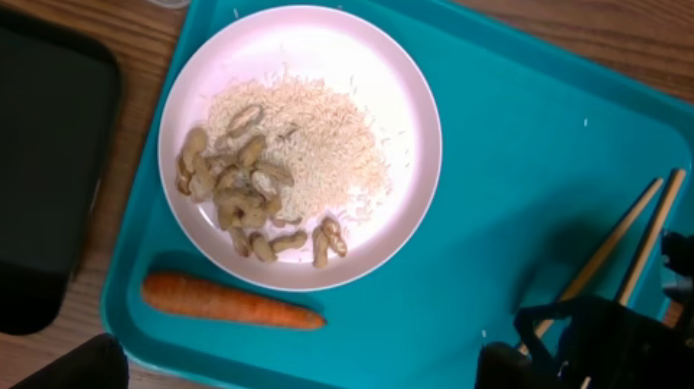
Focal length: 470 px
### How far do the arm's fingertips sit from the white plate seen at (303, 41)?
It measures 25.2 cm.

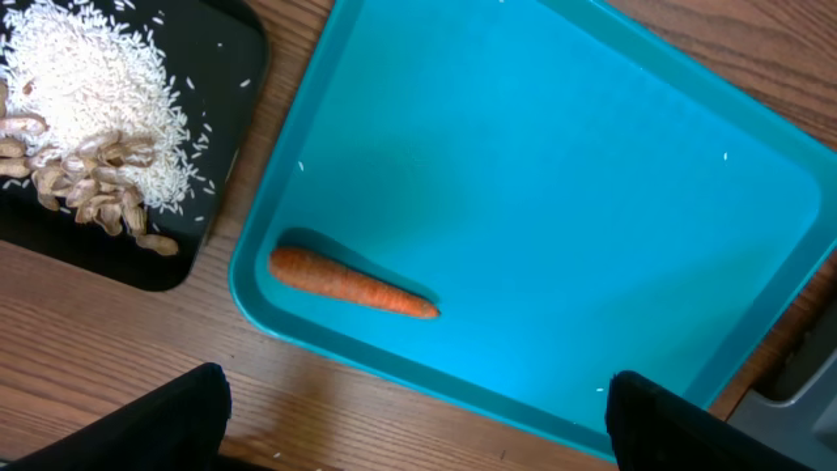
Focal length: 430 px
### How far do the arm's fingertips sit from the black tray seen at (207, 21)?
It measures 26.6 cm.

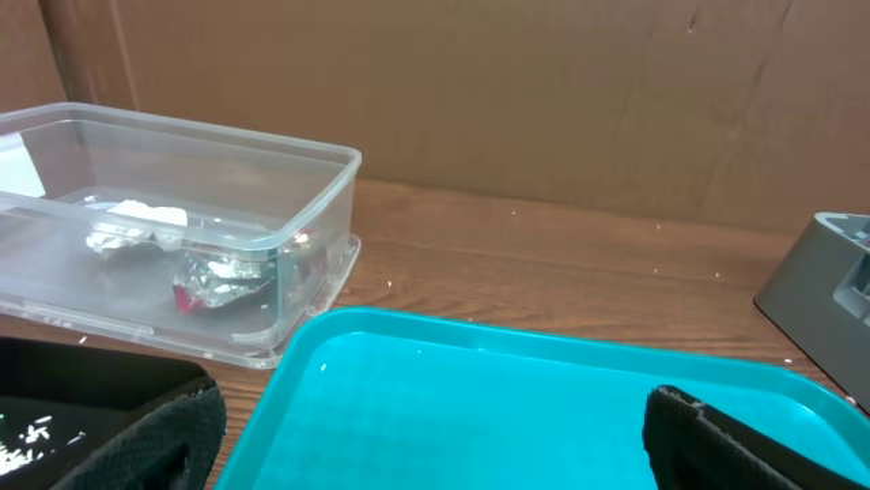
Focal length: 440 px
### How far do the arm's fingertips sit from the foil wrapper seen at (110, 237)?
It measures 27.0 cm.

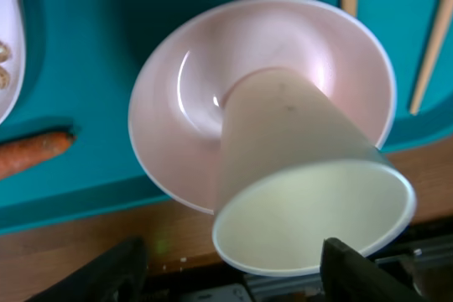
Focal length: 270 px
### How far do the arm's fingertips sit from the carrot?
It measures 16.3 cm.

